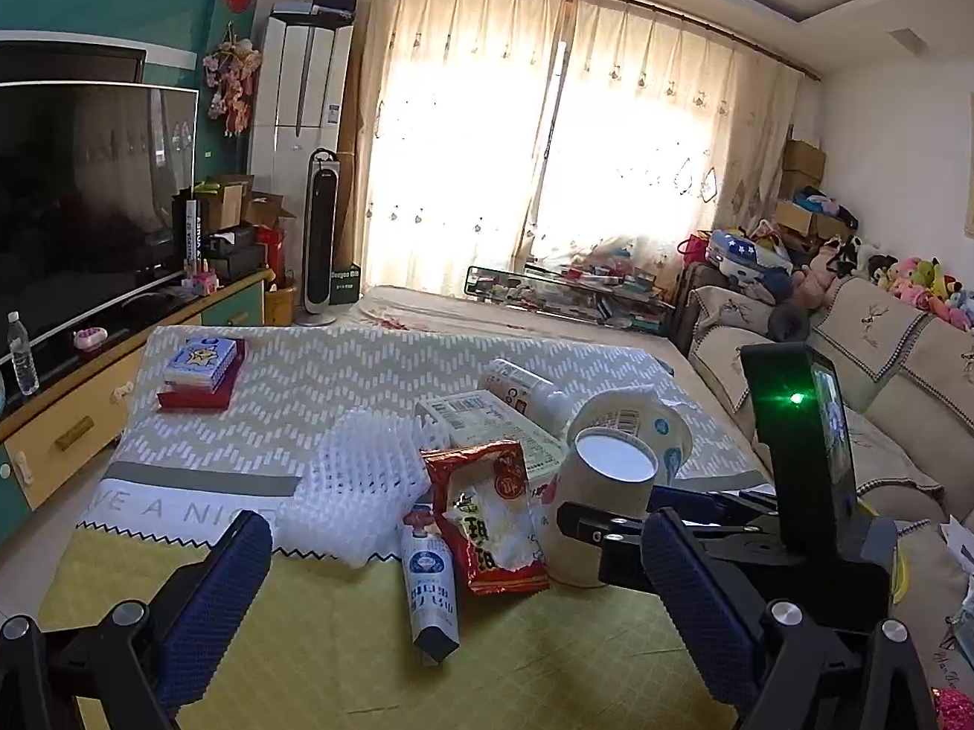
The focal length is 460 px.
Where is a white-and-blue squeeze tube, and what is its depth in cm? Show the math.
Pixel: (431, 589)
Edges: (405, 587), (455, 580)
Span in the image = √((455 - 405)² + (587 - 580)²) = 50 px
Actual span ≈ 2.6 cm
Depth = focal length · actual span / span in the image = 460 · 2.6 / 50 = 23.9 cm
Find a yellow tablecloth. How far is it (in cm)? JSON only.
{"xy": [455, 719], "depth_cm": 17.6}
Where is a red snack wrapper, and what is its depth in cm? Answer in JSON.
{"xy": [492, 511], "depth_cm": 27.1}
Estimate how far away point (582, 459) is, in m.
0.242
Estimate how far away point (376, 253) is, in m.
2.850
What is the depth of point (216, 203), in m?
1.683
